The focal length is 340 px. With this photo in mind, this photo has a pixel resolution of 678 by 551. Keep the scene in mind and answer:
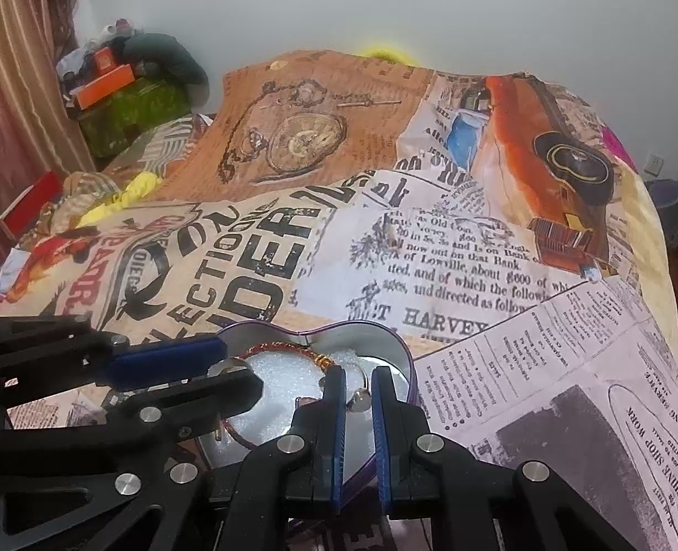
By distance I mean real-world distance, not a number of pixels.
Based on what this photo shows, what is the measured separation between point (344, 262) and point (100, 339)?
0.146 metres

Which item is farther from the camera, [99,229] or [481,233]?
[99,229]

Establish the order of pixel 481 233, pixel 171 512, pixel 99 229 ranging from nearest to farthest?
1. pixel 171 512
2. pixel 481 233
3. pixel 99 229

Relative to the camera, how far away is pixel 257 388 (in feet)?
0.410

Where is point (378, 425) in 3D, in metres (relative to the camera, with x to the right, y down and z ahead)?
(0.011, 0.042, 0.089)

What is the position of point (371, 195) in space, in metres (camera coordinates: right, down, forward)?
(0.029, -0.071, 0.299)

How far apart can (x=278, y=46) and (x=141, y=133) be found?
2.203 ft

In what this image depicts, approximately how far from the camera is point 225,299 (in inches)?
8.45

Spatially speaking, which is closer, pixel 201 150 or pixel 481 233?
pixel 481 233

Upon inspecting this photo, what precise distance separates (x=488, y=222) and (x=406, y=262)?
8.6 centimetres

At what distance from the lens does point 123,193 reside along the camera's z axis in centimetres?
52.8

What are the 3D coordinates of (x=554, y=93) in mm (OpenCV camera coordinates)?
(395, -346, 475)

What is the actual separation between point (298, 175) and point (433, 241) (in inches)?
11.14

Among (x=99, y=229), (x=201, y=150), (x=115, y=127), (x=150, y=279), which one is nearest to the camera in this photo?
(x=150, y=279)

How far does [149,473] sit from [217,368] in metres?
0.076

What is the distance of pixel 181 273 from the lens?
0.229 meters

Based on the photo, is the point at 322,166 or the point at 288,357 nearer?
the point at 288,357

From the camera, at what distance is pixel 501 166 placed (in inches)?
16.77

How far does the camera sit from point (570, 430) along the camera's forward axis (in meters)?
0.119

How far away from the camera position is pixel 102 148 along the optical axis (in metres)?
1.328

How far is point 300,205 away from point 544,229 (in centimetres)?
30.7

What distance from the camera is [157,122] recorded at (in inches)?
52.55

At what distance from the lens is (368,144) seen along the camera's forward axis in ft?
1.381
